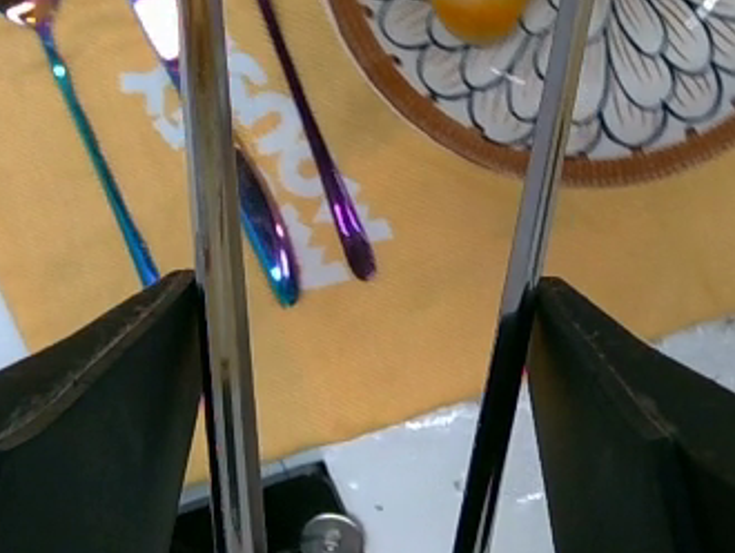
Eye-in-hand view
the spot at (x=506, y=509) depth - 0.409 meters
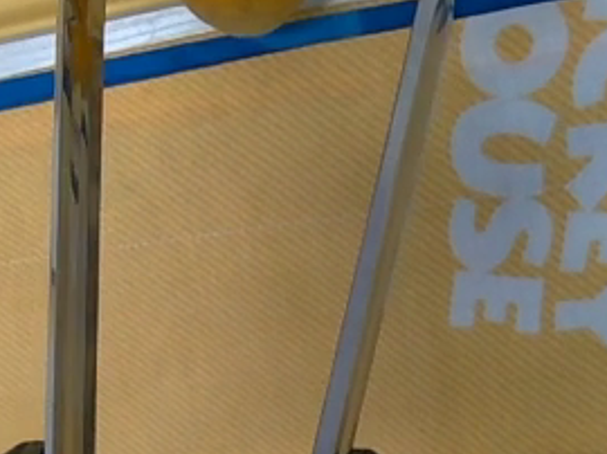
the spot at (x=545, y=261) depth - 0.241 meters
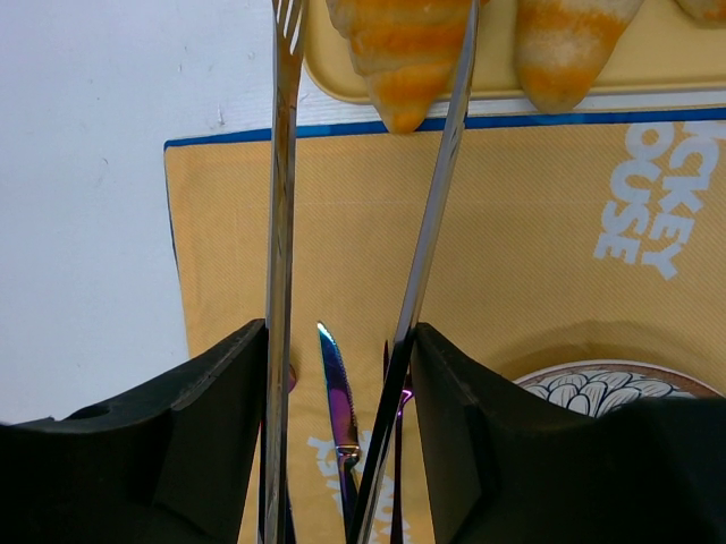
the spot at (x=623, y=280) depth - 0.279 meters
